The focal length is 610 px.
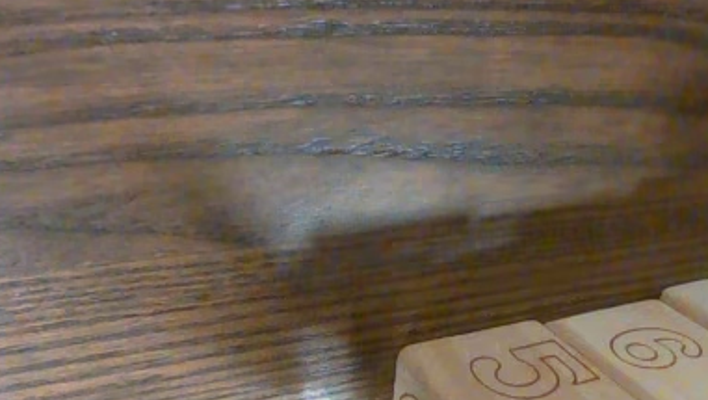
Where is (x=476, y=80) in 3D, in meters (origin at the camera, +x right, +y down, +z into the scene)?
(0.018, -0.018, 0.092)

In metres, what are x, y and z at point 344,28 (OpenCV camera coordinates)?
(-0.001, -0.023, 0.082)

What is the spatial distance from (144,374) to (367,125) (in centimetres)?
4.9

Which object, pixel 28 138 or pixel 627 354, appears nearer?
pixel 28 138

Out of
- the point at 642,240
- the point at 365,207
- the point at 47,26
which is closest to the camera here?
the point at 47,26

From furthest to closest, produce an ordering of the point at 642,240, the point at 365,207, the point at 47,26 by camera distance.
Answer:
the point at 642,240, the point at 365,207, the point at 47,26

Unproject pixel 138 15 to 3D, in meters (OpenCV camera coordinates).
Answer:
(-0.025, -0.021, 0.073)

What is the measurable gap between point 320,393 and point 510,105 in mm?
57

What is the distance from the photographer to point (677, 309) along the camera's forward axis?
0.394ft

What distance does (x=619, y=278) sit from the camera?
11.8cm

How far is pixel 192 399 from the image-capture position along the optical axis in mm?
92

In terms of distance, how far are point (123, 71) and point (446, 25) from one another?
0.144 ft

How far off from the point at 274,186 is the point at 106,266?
0.025 m

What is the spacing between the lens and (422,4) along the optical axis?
3.35 inches

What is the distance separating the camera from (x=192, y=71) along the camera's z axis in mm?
77

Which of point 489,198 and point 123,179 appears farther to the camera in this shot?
point 489,198

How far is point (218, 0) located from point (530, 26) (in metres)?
0.046

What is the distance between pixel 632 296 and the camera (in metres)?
0.122

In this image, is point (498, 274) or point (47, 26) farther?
point (498, 274)

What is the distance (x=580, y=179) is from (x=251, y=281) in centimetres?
6.0

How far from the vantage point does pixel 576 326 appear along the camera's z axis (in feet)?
0.362

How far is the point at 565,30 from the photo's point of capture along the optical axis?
95mm

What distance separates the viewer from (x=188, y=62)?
0.250 feet
